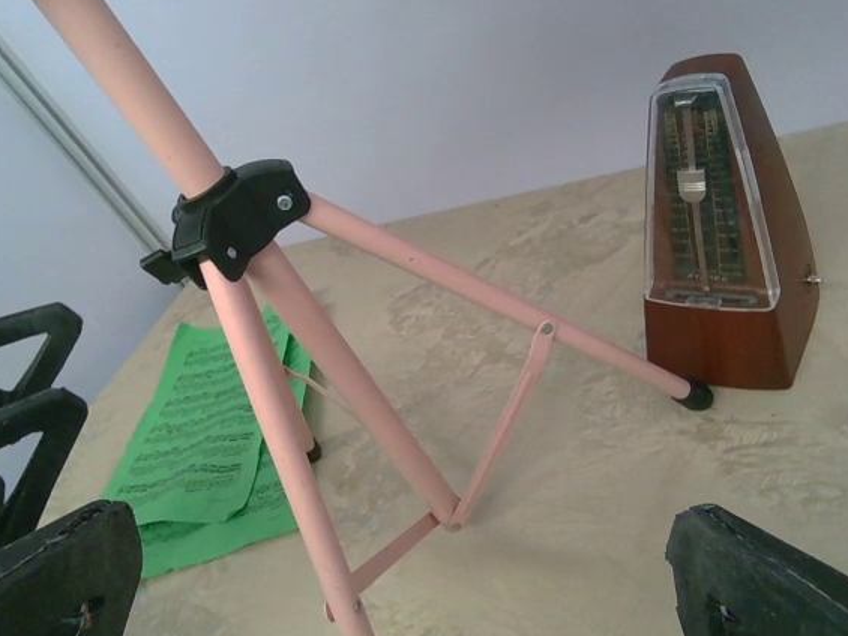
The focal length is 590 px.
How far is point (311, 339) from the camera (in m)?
0.267
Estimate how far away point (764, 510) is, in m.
0.328
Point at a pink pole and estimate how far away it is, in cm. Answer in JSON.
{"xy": [330, 219], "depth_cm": 24.8}
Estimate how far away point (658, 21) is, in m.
0.520
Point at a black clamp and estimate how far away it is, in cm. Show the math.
Pixel: (230, 222)
Edges: (163, 282), (286, 162)
Size in the image = sqrt((286 - 163)^2 + (282 - 162)^2) = 172 px
Actual size ≈ 7.1 cm
Distance from the camera = focal length * actual size / size in the image = 590 * 7.1 / 172 = 24.4 cm
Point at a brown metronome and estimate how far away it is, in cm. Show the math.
Pixel: (731, 305)
Edges: (729, 386), (736, 56)
Size in the image = sqrt((736 - 729)^2 + (386 - 56)^2) = 330 px
Actual size ≈ 20.3 cm
Distance from the camera = focal length * actual size / size in the image = 590 * 20.3 / 330 = 36.3 cm
